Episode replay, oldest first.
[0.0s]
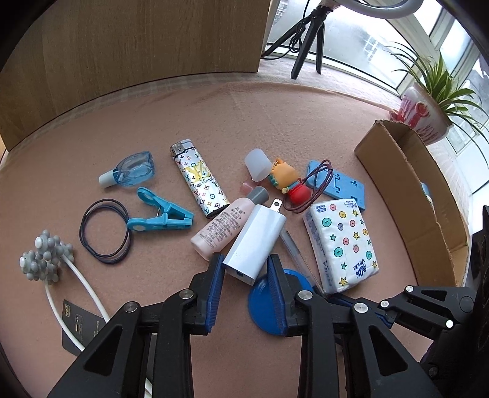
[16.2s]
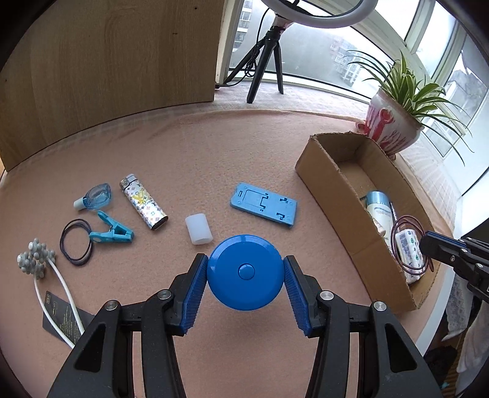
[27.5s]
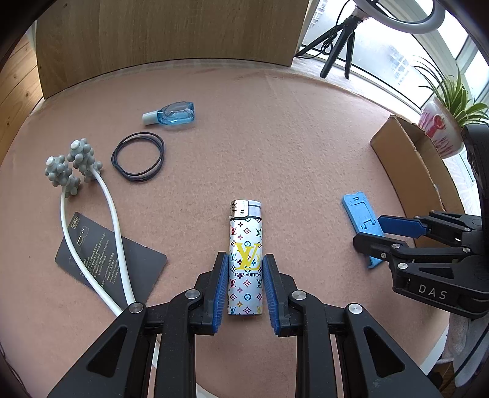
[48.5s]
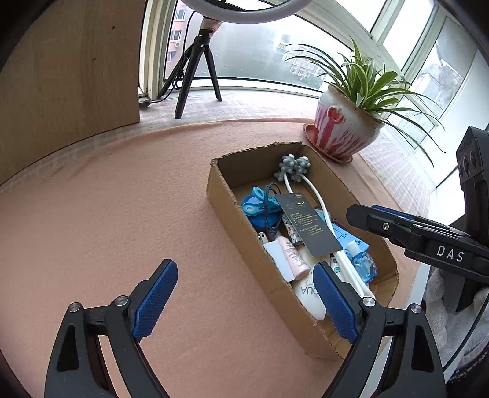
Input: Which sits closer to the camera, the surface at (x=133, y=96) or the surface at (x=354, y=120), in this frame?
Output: Looks like the surface at (x=133, y=96).
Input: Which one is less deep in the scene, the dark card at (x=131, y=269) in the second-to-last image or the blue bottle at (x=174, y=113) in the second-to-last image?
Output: The dark card, it seems.
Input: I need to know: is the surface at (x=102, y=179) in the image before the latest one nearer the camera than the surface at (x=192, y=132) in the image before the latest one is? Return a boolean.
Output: true
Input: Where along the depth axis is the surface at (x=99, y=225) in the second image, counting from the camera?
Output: Around 161 mm.
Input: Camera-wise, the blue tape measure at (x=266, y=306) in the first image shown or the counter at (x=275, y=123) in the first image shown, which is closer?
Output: The blue tape measure is in front.
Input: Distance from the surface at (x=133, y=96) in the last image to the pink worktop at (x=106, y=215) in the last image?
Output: Close to 212 mm.
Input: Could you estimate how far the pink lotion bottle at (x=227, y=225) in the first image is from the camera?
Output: About 125 mm from the camera.
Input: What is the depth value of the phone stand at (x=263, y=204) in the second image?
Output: Estimated at 210 mm.
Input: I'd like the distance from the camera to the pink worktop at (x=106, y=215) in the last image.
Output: 184 mm or so.
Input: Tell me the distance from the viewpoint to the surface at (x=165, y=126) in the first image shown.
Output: It's about 179 mm away.
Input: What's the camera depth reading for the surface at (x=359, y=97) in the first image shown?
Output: I'd say 337 mm.
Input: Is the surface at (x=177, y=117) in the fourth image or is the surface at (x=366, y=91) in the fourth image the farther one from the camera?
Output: The surface at (x=177, y=117) in the fourth image, by depth.
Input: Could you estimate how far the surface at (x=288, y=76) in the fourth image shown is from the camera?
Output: Depth: 578 mm.
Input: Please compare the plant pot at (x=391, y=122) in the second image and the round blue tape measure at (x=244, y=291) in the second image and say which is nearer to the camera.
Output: It looks like the round blue tape measure is nearer.
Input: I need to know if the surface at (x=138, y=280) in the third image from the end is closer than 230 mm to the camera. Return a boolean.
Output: true
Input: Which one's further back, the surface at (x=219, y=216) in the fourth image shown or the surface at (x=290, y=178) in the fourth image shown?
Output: I'd go with the surface at (x=290, y=178) in the fourth image shown.
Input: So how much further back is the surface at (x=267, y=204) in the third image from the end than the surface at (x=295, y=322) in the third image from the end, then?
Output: 60 mm behind.
